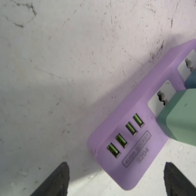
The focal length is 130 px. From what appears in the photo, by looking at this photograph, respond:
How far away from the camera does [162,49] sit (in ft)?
0.502

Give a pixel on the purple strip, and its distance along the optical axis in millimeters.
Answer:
(132, 110), 110 millimeters

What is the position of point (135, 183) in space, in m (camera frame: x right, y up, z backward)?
(0.033, -0.069, -0.110)

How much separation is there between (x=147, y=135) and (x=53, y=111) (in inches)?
3.37

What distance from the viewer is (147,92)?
0.113 m

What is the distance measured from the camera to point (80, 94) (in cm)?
13.0

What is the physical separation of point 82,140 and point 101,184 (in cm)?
4.8

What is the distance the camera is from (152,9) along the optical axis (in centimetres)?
15.0

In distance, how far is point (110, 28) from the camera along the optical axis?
5.39 inches

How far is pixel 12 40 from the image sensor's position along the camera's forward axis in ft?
0.386

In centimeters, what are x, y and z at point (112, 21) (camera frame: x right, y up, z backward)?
(1.7, 7.6, -13.8)

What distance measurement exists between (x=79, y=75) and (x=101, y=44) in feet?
0.125

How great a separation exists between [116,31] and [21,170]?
0.148 meters

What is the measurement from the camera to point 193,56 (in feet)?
0.416

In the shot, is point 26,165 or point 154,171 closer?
point 26,165

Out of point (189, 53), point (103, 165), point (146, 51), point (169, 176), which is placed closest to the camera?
point (169, 176)

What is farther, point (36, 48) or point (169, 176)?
point (36, 48)

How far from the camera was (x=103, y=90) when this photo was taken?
13.5cm
